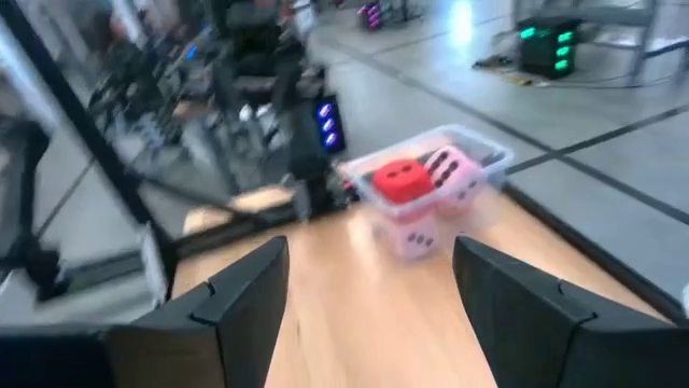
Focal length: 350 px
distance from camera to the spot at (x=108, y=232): 99.1in
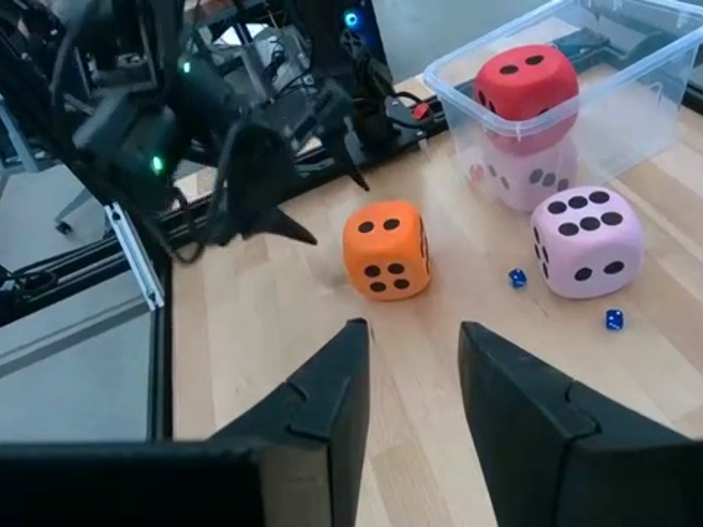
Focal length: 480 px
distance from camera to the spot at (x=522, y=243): 20.5in
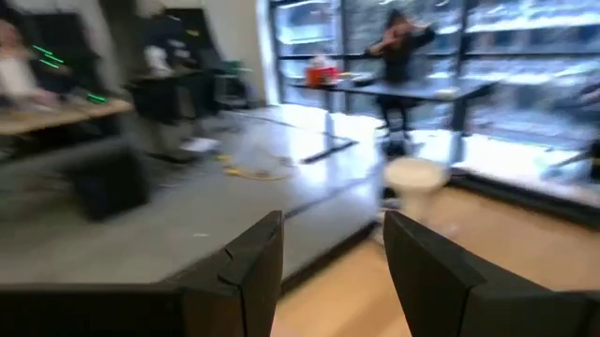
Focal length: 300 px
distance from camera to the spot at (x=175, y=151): 130.7in
